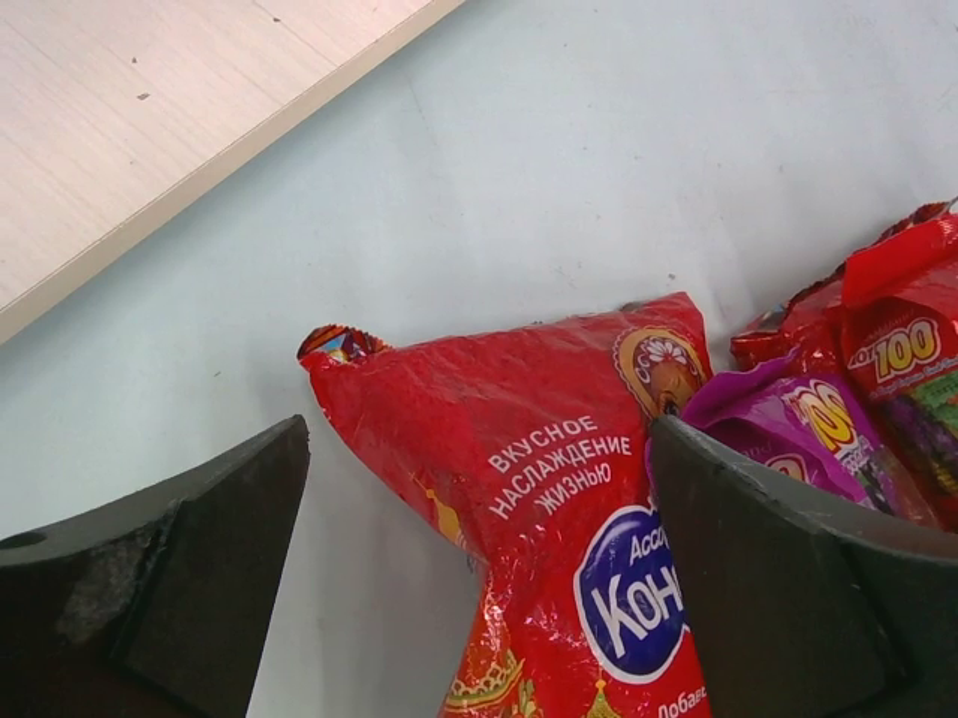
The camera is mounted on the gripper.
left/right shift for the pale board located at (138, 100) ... Left by 0.139 metres
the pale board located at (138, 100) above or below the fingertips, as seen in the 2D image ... Above
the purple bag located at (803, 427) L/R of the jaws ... Right
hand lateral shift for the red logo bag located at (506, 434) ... Right by 0.010 metres
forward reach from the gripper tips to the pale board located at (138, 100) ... 0.153 metres
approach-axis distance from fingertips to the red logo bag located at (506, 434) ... 0.027 metres
